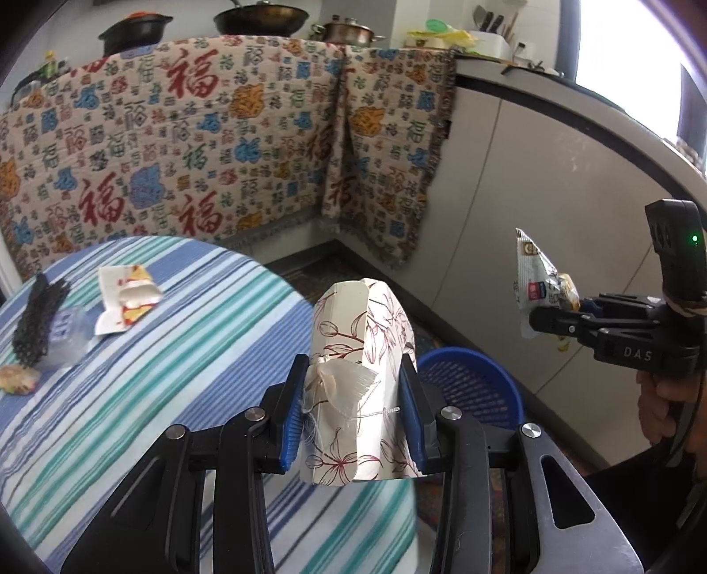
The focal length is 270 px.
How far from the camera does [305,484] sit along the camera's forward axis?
148 millimetres

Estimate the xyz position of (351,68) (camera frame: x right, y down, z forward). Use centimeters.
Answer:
(0.1, -61.1, 56.3)

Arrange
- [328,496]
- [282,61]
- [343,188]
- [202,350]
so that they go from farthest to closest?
1. [343,188]
2. [282,61]
3. [202,350]
4. [328,496]

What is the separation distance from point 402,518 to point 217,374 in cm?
18.2

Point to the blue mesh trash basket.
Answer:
(477, 389)

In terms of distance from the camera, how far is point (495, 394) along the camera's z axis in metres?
0.503

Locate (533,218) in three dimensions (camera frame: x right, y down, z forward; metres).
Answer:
(0.393, -0.157, 0.480)

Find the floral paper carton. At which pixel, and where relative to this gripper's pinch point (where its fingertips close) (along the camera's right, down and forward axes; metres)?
[358,366], offset (0.002, -0.010, -0.041)

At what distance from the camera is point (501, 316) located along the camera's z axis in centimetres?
63.5

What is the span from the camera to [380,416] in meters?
0.086

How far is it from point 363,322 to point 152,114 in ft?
2.055

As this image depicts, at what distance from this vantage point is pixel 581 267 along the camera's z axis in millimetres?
425

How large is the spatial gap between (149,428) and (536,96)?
75.3cm

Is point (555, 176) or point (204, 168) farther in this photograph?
point (204, 168)

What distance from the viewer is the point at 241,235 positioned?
0.731m

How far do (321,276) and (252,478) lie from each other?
0.993 meters

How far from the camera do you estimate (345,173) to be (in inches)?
30.29

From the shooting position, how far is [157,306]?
242 millimetres

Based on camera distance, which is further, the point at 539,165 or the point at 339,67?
the point at 339,67
